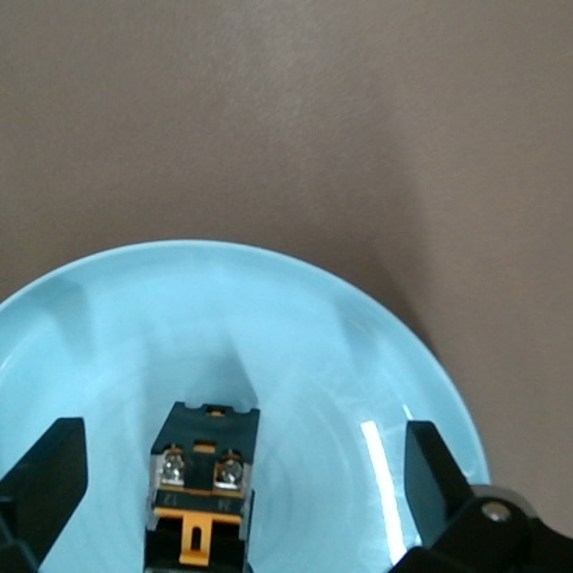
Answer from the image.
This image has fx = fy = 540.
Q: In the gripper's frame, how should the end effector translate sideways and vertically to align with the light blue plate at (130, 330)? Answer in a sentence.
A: In the tool frame, pointing the fingers straight at the light blue plate at (130, 330) calls for a shift of 0.039 m to the left and 0.033 m up.
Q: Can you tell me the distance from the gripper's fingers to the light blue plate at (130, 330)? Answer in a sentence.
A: Right now, the light blue plate is 0.053 m from the gripper tips.
